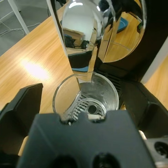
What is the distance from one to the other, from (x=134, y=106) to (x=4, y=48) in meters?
2.20

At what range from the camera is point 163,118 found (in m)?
0.07

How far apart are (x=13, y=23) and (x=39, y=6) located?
0.74 m

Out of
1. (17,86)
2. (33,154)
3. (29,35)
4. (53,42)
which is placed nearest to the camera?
(33,154)

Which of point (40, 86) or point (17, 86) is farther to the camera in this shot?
point (17, 86)

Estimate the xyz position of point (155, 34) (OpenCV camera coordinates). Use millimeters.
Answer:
(44, -30, 66)

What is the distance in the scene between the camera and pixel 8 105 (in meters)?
0.07

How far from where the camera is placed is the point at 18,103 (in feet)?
0.25

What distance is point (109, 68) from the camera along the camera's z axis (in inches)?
4.30

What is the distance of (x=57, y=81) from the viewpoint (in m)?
0.27

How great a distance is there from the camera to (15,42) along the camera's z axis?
1764 millimetres

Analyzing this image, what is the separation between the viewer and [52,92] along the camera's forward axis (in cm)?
24.8

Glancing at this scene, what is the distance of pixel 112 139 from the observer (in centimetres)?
4.4

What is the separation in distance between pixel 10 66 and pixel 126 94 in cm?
34.1

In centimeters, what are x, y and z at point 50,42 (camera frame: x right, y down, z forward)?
(-11.3, -13.7, 35.6)

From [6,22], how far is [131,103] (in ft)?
9.88

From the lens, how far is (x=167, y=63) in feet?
0.85

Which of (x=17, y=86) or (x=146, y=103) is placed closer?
(x=146, y=103)

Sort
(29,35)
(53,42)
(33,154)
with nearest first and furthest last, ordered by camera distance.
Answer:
(33,154)
(53,42)
(29,35)

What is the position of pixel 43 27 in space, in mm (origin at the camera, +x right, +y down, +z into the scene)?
(-155, -219, 411)

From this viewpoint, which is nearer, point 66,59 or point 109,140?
point 109,140

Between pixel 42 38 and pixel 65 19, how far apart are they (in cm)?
35.9

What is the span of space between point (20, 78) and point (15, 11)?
139.0 cm
